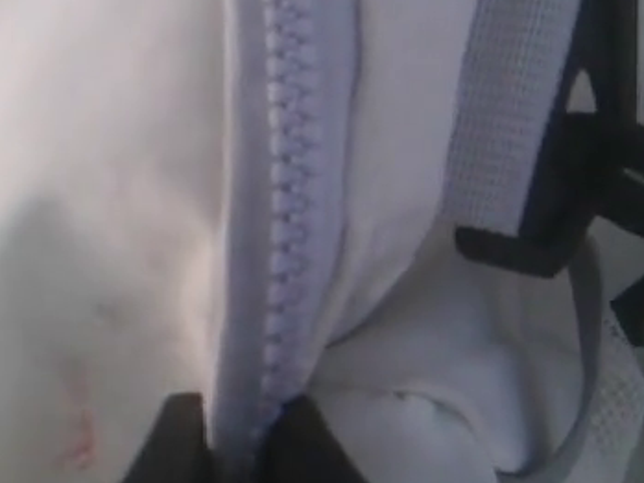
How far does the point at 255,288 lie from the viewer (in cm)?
10.2

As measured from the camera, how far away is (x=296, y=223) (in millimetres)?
102

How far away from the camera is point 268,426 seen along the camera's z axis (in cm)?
10.4

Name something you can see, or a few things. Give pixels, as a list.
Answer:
- black buckle (587, 122)

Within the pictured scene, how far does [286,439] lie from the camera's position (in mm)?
101

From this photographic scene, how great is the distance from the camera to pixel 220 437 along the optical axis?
0.336 ft
